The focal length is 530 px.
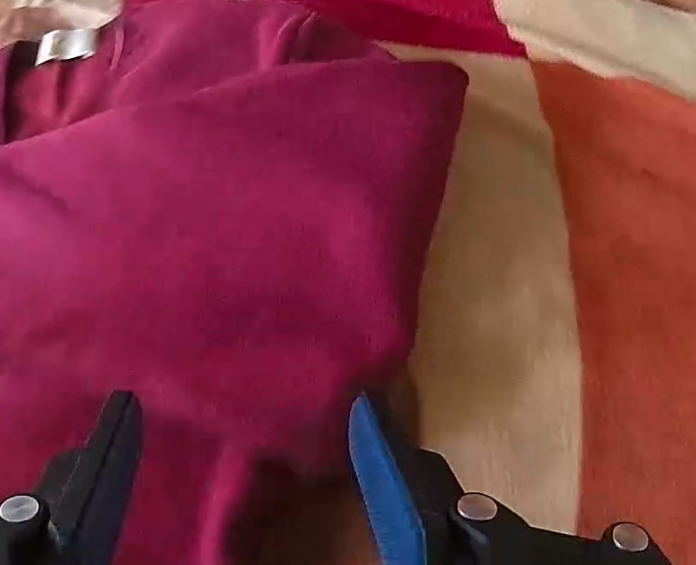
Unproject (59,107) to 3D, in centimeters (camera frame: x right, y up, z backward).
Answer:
(-15.6, 9.8, -25.0)

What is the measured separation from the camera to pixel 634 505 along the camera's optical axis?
5.57 inches

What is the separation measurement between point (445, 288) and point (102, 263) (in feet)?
0.43

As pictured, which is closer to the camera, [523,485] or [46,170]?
[523,485]

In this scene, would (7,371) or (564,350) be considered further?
(7,371)

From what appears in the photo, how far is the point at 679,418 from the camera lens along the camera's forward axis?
15.2cm

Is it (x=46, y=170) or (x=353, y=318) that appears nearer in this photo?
(x=353, y=318)

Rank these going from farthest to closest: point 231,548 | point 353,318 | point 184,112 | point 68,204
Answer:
1. point 68,204
2. point 184,112
3. point 353,318
4. point 231,548

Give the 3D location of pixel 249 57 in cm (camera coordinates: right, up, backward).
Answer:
(-3.9, 9.6, -20.9)

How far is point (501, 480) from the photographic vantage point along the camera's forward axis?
15.3 cm

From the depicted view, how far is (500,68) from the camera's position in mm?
216

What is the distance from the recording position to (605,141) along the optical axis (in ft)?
0.66

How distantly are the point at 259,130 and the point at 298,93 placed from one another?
20 millimetres

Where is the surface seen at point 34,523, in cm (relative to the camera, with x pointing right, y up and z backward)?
(-4.4, -3.6, -6.2)

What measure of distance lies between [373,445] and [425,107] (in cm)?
12.2

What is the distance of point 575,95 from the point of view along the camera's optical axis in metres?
0.21

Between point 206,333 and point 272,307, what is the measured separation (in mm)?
24

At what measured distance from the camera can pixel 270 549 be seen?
14.8cm

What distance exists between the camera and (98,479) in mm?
77

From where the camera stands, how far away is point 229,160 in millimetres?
185

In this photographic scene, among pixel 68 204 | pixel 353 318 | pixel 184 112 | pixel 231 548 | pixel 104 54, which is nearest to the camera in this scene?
pixel 231 548

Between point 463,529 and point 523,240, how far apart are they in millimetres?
134

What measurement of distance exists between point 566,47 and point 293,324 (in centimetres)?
17.3
